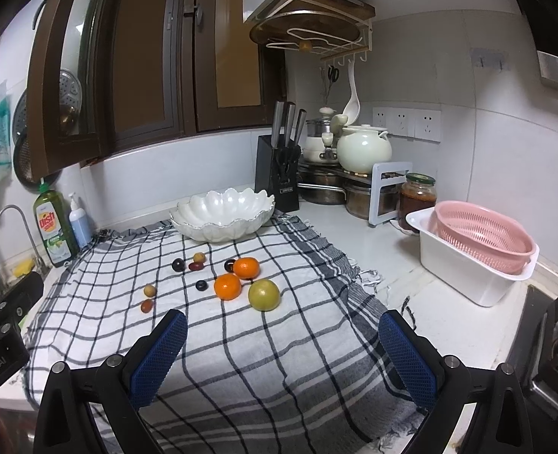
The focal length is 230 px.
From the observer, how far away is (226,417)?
0.621 feet

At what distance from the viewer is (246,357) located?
26.1 centimetres

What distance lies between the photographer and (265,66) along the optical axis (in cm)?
74.5

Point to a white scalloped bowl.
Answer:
[223, 223]

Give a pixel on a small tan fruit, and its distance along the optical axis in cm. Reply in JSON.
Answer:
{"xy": [149, 291], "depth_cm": 36.7}

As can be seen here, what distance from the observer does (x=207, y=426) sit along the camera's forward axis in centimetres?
17.5

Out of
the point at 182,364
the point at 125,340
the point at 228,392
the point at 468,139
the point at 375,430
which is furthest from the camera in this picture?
the point at 468,139

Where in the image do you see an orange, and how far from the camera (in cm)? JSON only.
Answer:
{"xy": [227, 286], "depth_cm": 35.7}

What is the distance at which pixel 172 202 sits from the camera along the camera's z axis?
0.711 meters

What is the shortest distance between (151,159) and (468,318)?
87.4 centimetres

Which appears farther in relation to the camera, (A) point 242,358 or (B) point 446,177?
(B) point 446,177

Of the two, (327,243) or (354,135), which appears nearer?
(327,243)

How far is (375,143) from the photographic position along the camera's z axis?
536 mm

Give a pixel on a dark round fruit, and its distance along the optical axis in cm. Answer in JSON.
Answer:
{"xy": [177, 265], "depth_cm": 43.9}

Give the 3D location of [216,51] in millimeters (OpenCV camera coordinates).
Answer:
(-226, -637, 648)

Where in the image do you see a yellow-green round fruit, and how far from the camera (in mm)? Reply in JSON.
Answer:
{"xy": [264, 295], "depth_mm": 328}

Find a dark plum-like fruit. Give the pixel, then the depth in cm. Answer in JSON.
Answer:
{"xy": [229, 265], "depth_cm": 43.1}

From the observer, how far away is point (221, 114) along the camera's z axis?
29.34 inches

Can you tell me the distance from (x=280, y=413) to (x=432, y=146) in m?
0.700

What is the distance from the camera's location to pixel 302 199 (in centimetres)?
81.3

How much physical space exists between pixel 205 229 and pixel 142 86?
0.646 m

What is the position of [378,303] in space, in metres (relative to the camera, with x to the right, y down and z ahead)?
(0.158, 0.119, 0.332)

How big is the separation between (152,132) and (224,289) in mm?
686
